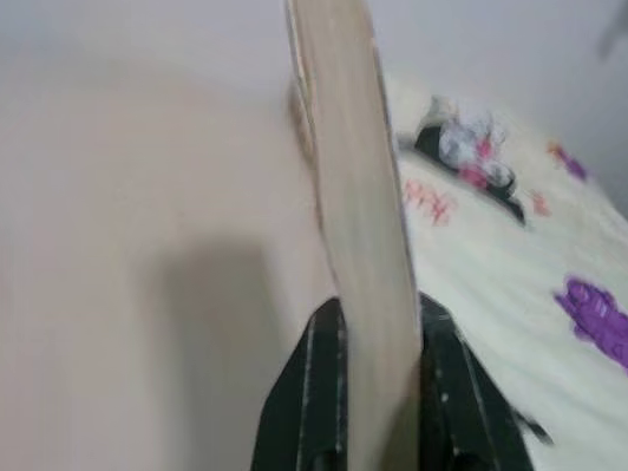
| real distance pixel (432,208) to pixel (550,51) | 47 centimeters |
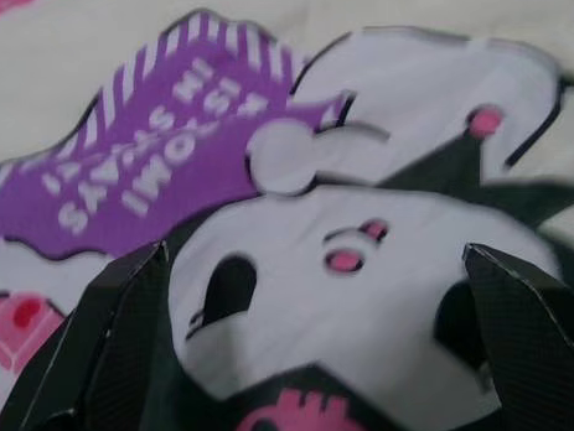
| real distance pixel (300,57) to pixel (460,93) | 6 centimeters |
